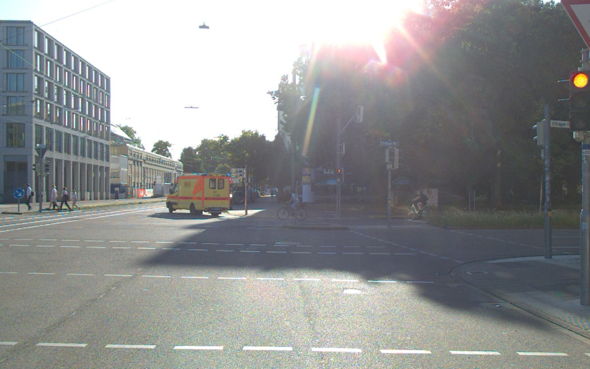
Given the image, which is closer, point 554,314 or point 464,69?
point 554,314

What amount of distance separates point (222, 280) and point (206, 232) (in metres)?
11.9

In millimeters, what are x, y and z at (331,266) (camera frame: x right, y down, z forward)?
(791, 1711, 13444)

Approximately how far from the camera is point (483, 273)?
12309mm

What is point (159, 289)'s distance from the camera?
978cm

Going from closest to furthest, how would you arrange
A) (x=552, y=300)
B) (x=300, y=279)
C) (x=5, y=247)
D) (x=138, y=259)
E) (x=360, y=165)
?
(x=552, y=300)
(x=300, y=279)
(x=138, y=259)
(x=5, y=247)
(x=360, y=165)

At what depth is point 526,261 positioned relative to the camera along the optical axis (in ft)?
45.7

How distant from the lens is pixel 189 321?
295 inches

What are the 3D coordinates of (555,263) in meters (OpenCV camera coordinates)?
(5.61, 1.62, 13.17)

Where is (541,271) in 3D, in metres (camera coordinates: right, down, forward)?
(4.84, 1.62, 12.01)

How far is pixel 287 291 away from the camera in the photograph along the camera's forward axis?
9992 millimetres

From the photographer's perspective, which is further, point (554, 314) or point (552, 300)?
point (552, 300)

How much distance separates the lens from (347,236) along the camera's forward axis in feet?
68.4

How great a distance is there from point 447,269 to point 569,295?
386 cm

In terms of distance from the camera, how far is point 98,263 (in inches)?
509

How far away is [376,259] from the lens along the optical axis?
15.0 metres

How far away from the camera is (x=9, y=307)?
803cm

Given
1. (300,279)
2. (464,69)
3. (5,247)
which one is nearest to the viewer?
(300,279)

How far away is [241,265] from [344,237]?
8205 millimetres

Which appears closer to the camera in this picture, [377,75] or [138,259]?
[138,259]

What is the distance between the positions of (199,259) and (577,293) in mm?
8079

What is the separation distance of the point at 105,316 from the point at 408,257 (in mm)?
9338

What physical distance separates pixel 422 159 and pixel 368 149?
17.4 ft
